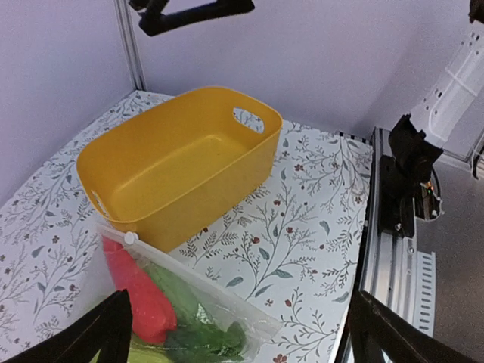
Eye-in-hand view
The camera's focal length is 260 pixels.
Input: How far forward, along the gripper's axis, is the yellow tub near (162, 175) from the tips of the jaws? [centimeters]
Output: 36.7 cm.
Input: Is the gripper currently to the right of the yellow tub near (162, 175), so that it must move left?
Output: Yes.
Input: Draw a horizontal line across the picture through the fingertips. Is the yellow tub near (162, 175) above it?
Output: Yes.
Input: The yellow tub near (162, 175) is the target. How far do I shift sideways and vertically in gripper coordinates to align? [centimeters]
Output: 14.8 cm to the left / 11.2 cm down.
